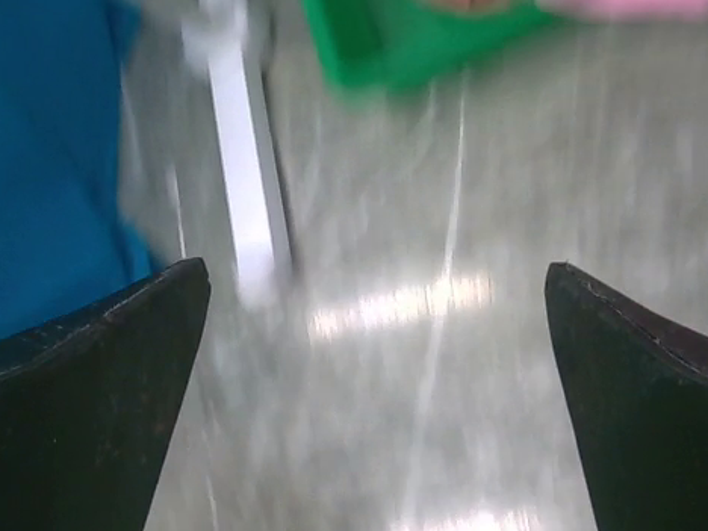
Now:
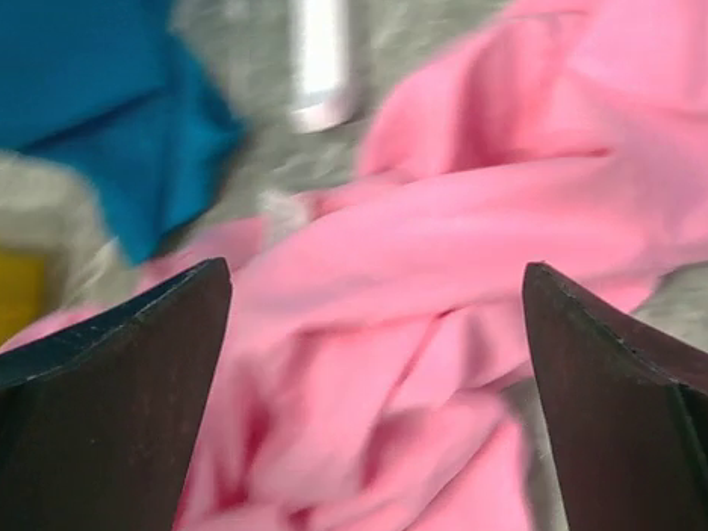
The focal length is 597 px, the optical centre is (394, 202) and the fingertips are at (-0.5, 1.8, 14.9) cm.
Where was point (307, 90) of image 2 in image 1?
[240, 269]
